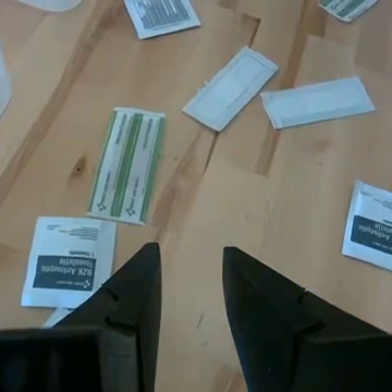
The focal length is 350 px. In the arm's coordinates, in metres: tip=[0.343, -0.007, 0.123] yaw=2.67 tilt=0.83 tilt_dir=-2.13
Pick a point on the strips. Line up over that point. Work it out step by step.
Strips: pixel (129, 163)
Where the gripper would land: (163, 318)
Error right in the image ≈ -0.025 m
Error up in the image ≈ 0.104 m
Image right, in the arm's axes = (cos(yaw), sin(yaw)) = (cos(2.67), sin(2.67)) = (-0.891, 0.454)
Image up, in the arm's axes = (-sin(yaw), cos(yaw)) = (-0.454, -0.891)
Move = error right × image right + error up × image up = -0.025 × (-0.891, 0.454) + 0.104 × (-0.454, -0.891) = (-0.025, -0.104) m
Goal = tip + move = (0.343, -0.007) + (-0.025, -0.104) = (0.318, -0.111) m
Length of the move = √((-0.025)² + (-0.104)²) = 0.107 m
Lined up before the move (within 0.02 m)? 0.107 ≥ 0.02, so no
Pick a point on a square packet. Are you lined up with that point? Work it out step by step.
Square packet: pixel (69, 262)
Where the gripper would land: (163, 318)
Error right in the image ≈ -0.059 m
Error up in the image ≈ 0.033 m
Image right, in the arm's axes = (cos(yaw), sin(yaw)) = (cos(2.67), sin(2.67)) = (-0.891, 0.454)
Image up, in the arm's axes = (-sin(yaw), cos(yaw)) = (-0.454, -0.891)
Move = error right × image right + error up × image up = -0.059 × (-0.891, 0.454) + 0.033 × (-0.454, -0.891) = (0.038, -0.056) m
Goal = tip + move = (0.343, -0.007) + (0.038, -0.056) = (0.381, -0.063) m
Length of the move = √(0.038² + (-0.056)²) = 0.068 m
Lined up (within 0.02 m)? 0.068 ≥ 0.02, so no
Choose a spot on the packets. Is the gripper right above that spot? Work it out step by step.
Packets: pixel (381, 228)
Where the gripper would land: (163, 318)
Error right in the image ≈ 0.149 m
Error up in the image ≈ 0.059 m
Image right, in the arm's axes = (cos(yaw), sin(yaw)) = (cos(2.67), sin(2.67)) = (-0.891, 0.454)
Image up, in the arm's axes = (-sin(yaw), cos(yaw)) = (-0.454, -0.891)
Move = error right × image right + error up × image up = 0.149 × (-0.891, 0.454) + 0.059 × (-0.454, -0.891) = (-0.160, 0.015) m
Goal = tip + move = (0.343, -0.007) + (-0.160, 0.015) = (0.183, 0.008) m
Length of the move = √((-0.160)² + 0.015²) = 0.161 m
Lined up (within 0.02 m)? 0.161 ≥ 0.02, so no
